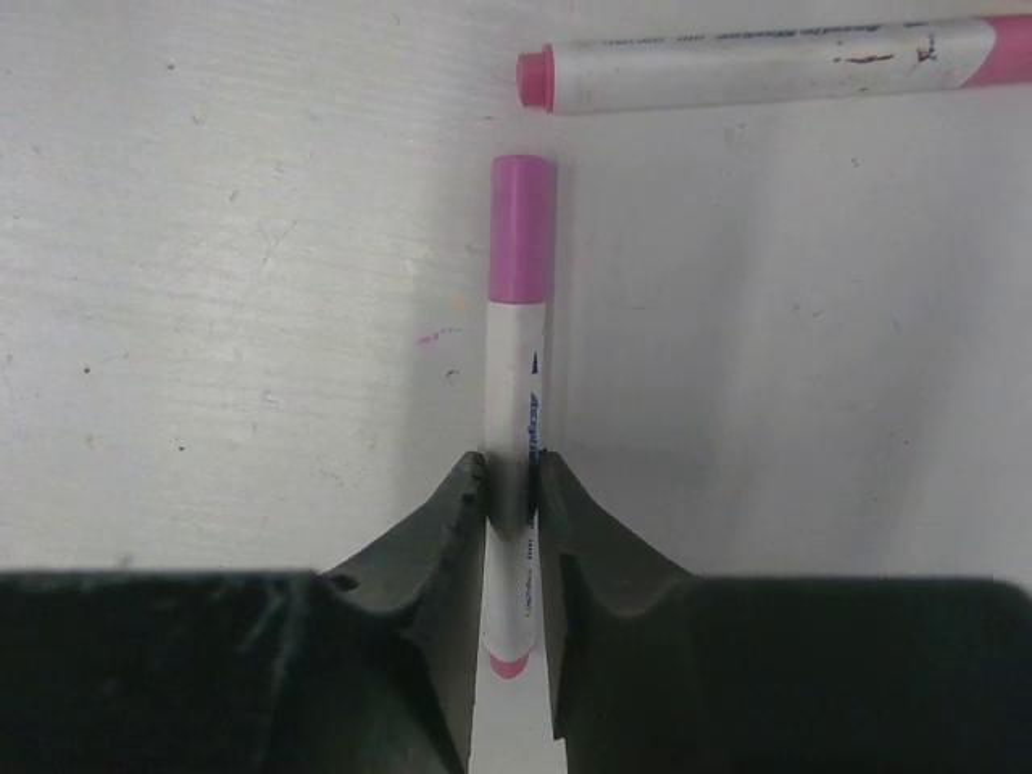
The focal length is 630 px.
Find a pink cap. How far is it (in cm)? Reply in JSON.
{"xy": [536, 68], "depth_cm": 12.3}
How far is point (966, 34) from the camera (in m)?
0.121
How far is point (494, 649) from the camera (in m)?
0.159
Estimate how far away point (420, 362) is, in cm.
14.6
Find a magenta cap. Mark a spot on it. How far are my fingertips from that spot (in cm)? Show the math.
Where the fingertips would meet: pixel (512, 466), depth ≈ 14.9 cm
Magenta cap: pixel (521, 178), depth ≈ 13.0 cm
Ahead = object depth − fingertip depth = 13.0 − 14.9 = -1.9 cm
Right of the fingertips ≈ 0.2 cm
Down from the fingertips ≈ -6.2 cm
Straight-line distance = √(ahead² + right² + down²) = √((-1.9)² + 0.2² + (-6.2)²) = 6.5 cm
